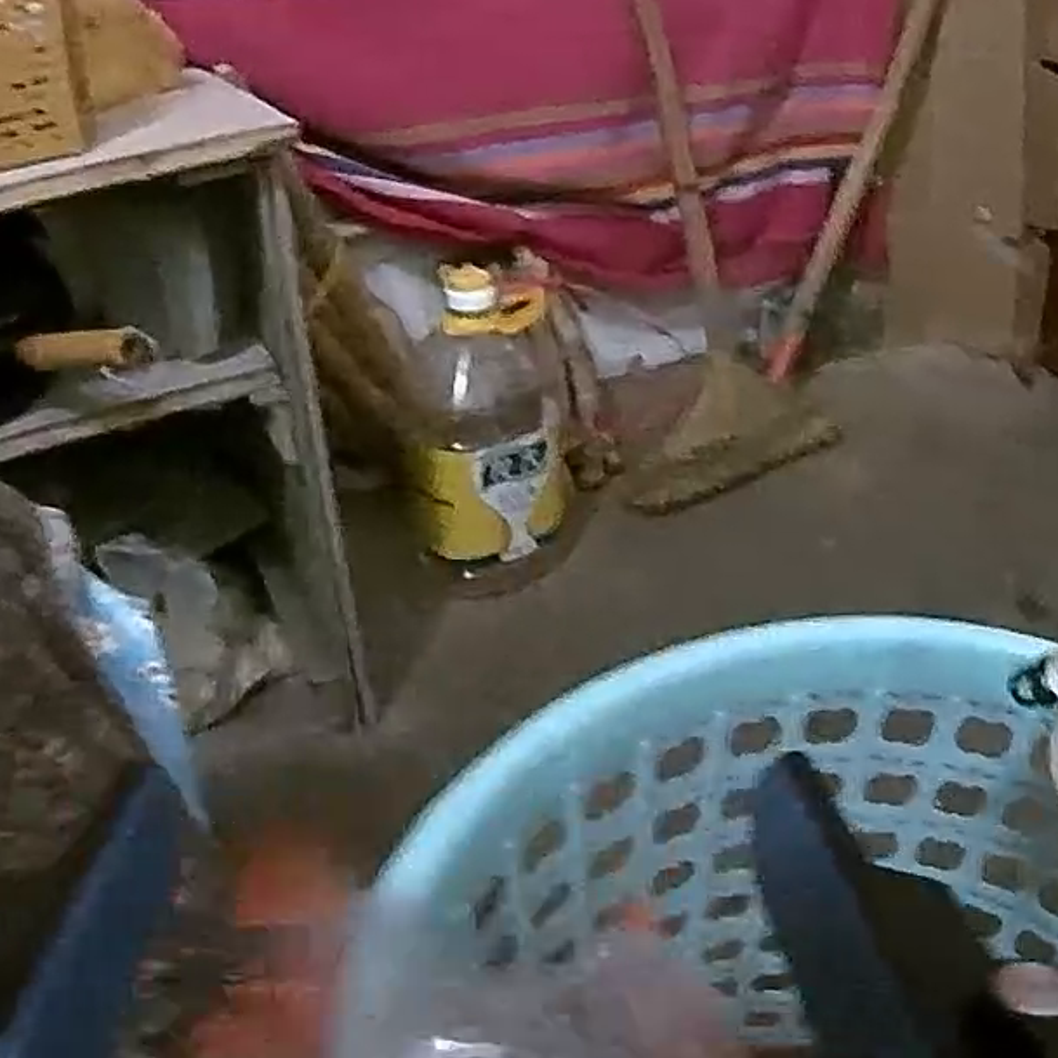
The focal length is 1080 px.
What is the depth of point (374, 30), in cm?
107.6
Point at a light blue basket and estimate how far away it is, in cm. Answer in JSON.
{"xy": [608, 801], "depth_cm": 27.2}
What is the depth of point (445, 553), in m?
1.132
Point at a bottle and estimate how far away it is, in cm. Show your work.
Location: (492, 480)
Edges: (482, 578), (501, 292)
Span in the image = √((501 - 482)² + (578 - 292)²) = 287 px
Real span ≈ 29.9 cm
Distance = focal length · real span / span in the image = 1080 · 29.9 / 287 = 112.5 cm
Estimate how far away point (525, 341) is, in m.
1.081
